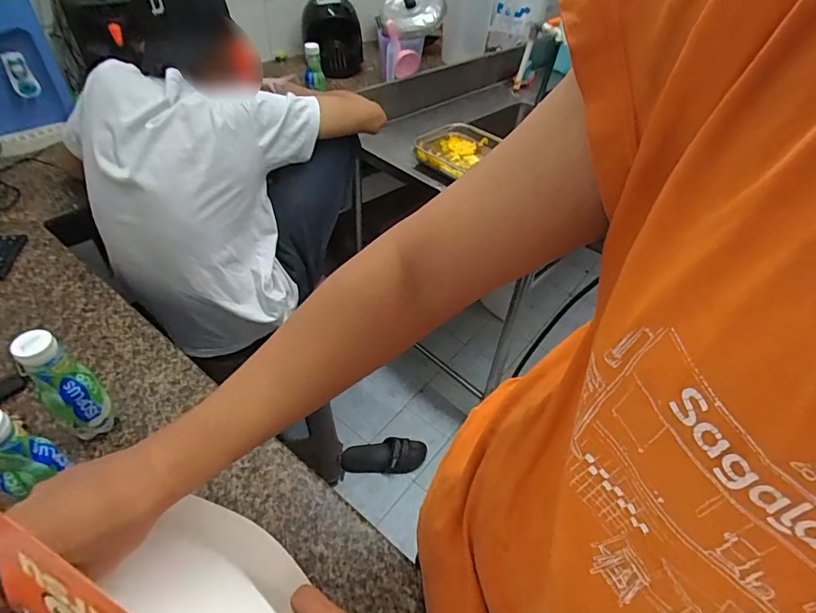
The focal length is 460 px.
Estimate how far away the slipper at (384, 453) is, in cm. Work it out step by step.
Edges: (340, 456), (426, 455)
Actual size across the view ≈ 27.5 cm
Size in the image = √((426 − 340)² + (456 − 455)²) = 86 px
Distance from the camera = focal length × actual size / size in the image = 460 × 27.5 / 86 = 147.1 cm
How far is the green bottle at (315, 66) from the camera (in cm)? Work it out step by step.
Edges: (307, 42), (317, 90)
Actual size across the view ≈ 14.6 cm
Size in the image = √((317 − 307)² + (90 − 42)²) = 49 px
Distance from the camera = focal length × actual size / size in the image = 460 × 14.6 / 49 = 137.1 cm
